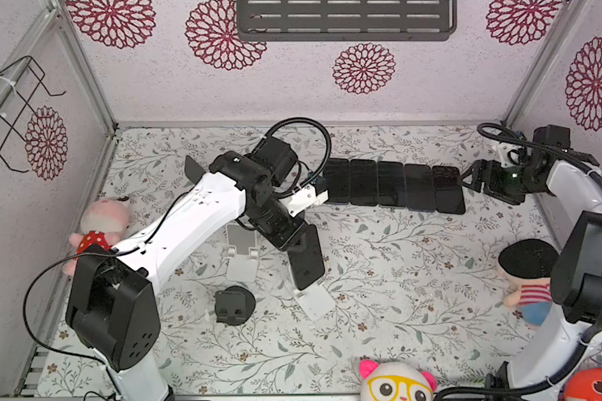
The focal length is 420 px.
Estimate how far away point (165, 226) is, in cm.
50.7
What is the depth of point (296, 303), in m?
0.893
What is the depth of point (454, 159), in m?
1.164
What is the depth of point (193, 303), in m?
0.901
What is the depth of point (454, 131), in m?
1.232
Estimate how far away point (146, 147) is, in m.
1.188
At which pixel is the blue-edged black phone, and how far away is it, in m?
(420, 185), 1.104 m
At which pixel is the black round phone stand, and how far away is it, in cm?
(236, 305), 85.1 cm
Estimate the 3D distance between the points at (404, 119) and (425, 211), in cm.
34.1
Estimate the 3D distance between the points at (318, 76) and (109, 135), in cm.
65.4
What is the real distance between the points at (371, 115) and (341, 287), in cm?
56.0
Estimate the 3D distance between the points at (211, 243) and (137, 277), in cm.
54.7
